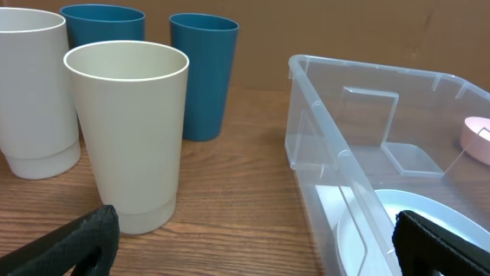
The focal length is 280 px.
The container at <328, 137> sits 23.2 cm from the camera.
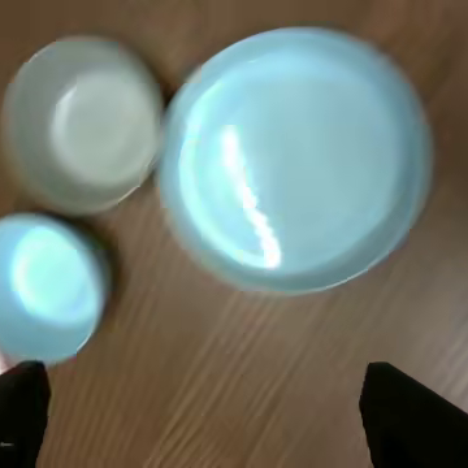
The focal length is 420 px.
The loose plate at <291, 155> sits 31.6 cm from the camera.
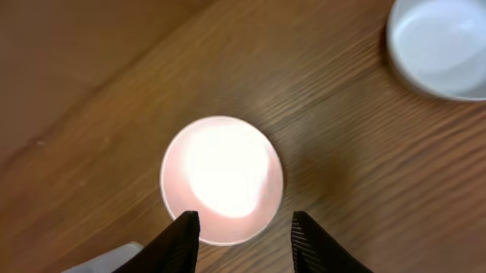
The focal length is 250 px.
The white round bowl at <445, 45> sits 23.5 cm from the camera.
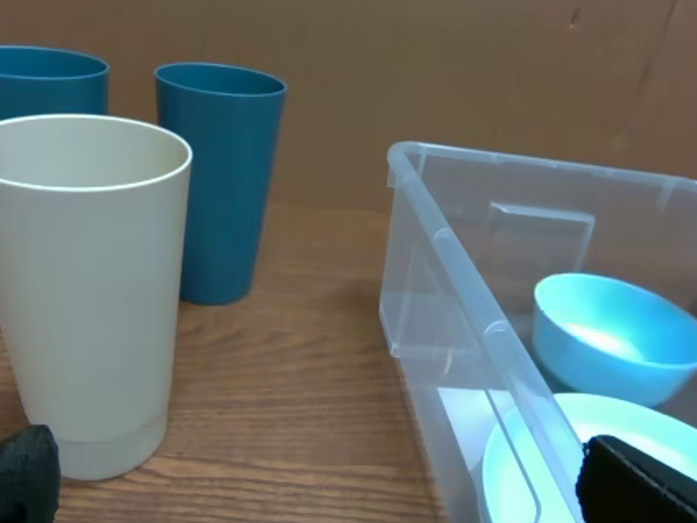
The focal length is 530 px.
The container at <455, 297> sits 24.4 cm from the camera.
